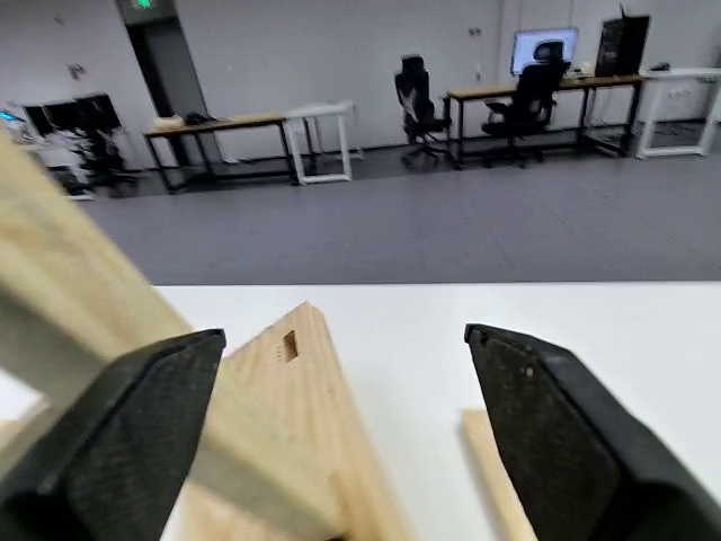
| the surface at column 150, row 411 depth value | 64 mm |
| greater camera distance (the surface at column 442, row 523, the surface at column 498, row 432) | the surface at column 442, row 523 |
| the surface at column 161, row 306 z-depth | 105 mm |
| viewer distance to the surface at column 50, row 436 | 52 mm |
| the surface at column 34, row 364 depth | 73 mm |
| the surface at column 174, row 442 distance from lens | 72 mm |
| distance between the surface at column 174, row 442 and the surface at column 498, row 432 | 73 mm |
